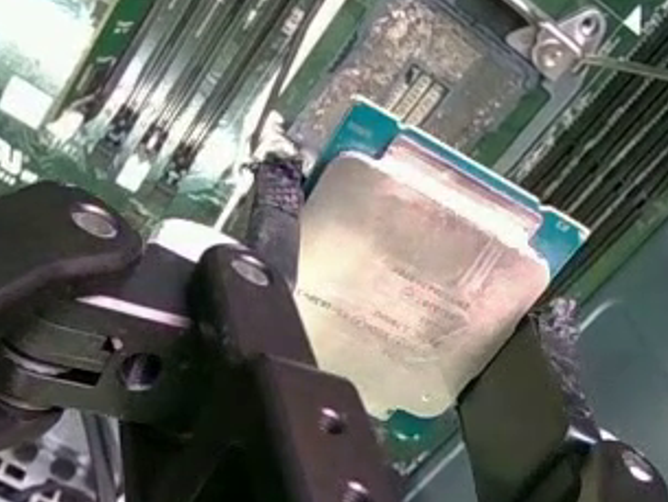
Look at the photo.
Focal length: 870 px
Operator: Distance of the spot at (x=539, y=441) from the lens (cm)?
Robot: It's 13.0 cm away.
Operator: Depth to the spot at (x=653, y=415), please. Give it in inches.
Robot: It's about 9.4 in away.
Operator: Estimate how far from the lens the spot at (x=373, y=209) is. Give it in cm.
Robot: 13.9 cm or so.
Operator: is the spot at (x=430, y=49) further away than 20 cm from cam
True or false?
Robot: True.
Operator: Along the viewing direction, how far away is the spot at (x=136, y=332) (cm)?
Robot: Somewhere near 10.2 cm.
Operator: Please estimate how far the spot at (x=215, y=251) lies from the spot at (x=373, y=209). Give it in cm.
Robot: Straight line: 3.4 cm.
